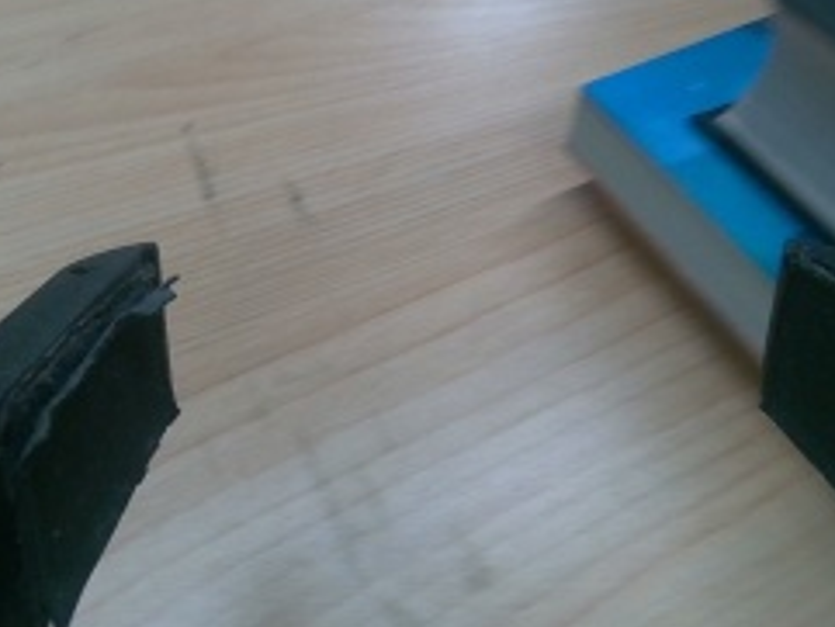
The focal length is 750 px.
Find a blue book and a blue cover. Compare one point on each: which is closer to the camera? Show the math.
Blue book: pixel (712, 216), depth: about 15.2 cm
Blue cover: pixel (684, 84), depth: about 17.4 cm
Depths: 15.2 < 17.4
Closer: blue book
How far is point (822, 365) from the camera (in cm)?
8.4
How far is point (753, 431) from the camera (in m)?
0.161
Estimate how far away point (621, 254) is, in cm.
18.9
